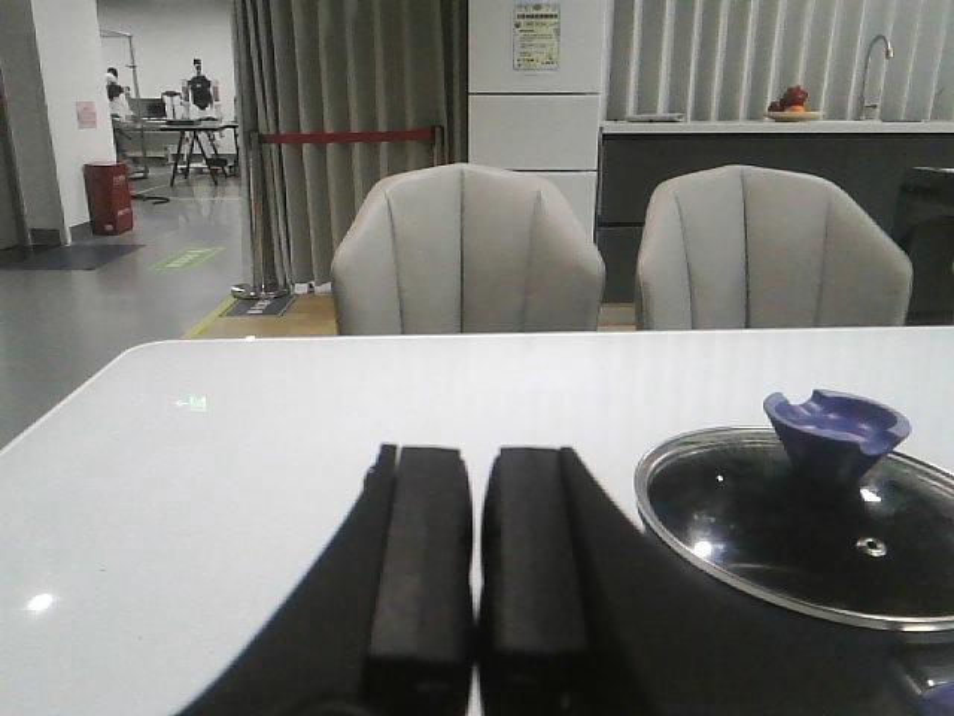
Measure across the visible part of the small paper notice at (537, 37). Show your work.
Real span ≈ 19.0 cm
Edge pixels: (513, 37), (559, 37)
Apparent span = 559 − 513 = 46 px
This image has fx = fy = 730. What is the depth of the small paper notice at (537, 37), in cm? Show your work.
Depth = focal length × real span ÷ apparent span = 730 × 19.0 ÷ 46 = 301.5 cm
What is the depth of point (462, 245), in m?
1.374
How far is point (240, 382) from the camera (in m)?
0.739
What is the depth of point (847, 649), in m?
0.276
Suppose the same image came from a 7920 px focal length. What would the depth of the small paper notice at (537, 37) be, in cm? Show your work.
Depth = focal length × real span ÷ apparent span = 7920 × 19.0 ÷ 46 = 3271.3 cm
